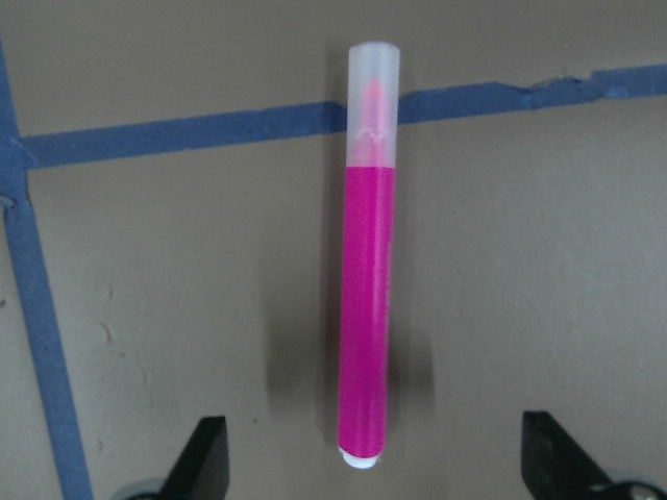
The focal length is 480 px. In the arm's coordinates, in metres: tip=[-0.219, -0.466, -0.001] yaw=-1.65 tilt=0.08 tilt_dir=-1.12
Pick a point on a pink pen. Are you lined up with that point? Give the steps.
Pink pen: at (367, 314)
Where the gripper would land: (371, 424)
Error right in the picture ≈ -0.001 m
Error up in the picture ≈ 0.038 m
Picture right, in the arm's axes = (cos(yaw), sin(yaw)) = (cos(-1.65), sin(-1.65)) = (-0.079, -0.997)
Picture up, in the arm's axes = (-sin(yaw), cos(yaw)) = (0.997, -0.079)
Move = error right · picture right + error up · picture up = -0.001 · (-0.079, -0.997) + 0.038 · (0.997, -0.079) = (0.038, -0.002) m
New position = tip + move = (-0.219, -0.466) + (0.038, -0.002) = (-0.181, -0.468) m
Length of the move = √(0.038² + (-0.002)²) = 0.038 m
Lined up (within 0.02 m)? 0.038 ≥ 0.02, so no
